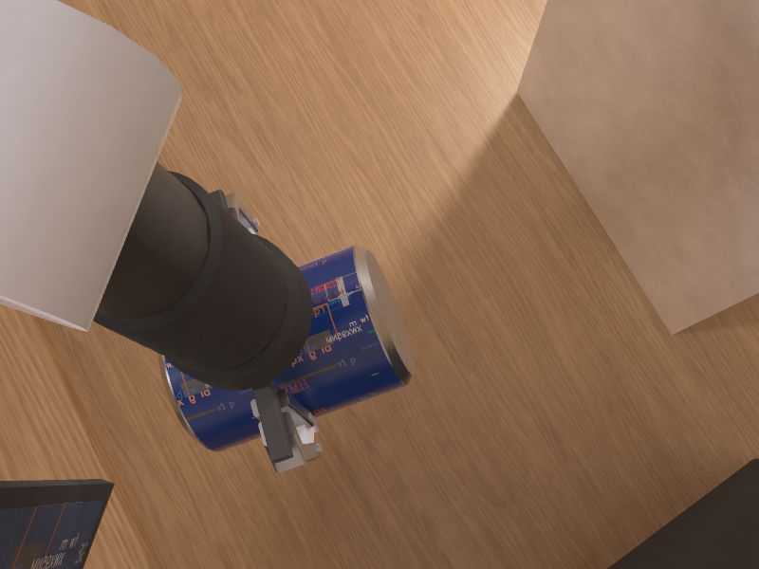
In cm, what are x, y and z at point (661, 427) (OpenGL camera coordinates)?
(42.8, -21.7, -144.4)

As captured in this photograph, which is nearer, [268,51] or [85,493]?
[85,493]

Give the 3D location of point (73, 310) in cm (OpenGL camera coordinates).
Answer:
(-8.0, -0.7, -24.9)

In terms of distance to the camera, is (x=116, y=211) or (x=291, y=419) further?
(x=291, y=419)

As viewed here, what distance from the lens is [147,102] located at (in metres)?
0.255

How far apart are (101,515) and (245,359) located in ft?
0.657

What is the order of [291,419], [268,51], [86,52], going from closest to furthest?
[86,52] < [291,419] < [268,51]

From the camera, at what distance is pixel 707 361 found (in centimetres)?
146.2

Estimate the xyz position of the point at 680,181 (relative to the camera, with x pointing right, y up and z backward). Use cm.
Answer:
(36.8, 12.6, -116.2)

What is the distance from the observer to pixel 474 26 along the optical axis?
1.574 meters

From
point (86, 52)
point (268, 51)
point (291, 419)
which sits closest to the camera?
point (86, 52)

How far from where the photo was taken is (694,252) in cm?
123.1

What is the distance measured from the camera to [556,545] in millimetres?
1411

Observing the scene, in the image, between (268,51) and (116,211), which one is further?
(268,51)

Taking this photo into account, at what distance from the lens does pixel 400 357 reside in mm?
447

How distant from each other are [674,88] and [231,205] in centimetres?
74.9

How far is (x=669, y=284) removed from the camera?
1.368 metres

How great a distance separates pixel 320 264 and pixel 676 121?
0.753 meters

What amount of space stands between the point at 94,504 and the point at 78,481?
2.6cm

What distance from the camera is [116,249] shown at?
0.864 ft

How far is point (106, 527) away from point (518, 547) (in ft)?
2.972

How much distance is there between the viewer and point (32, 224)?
0.234 meters

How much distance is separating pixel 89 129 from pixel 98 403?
50.66 inches
